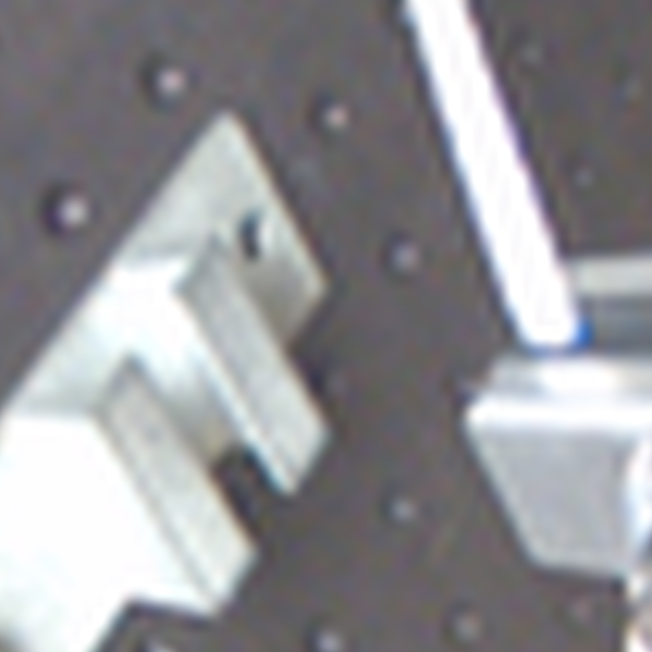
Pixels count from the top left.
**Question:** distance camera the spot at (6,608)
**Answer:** 0.183 m

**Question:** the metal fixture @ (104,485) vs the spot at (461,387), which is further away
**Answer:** The spot at (461,387)

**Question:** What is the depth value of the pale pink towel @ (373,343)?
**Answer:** Pale pink towel not found

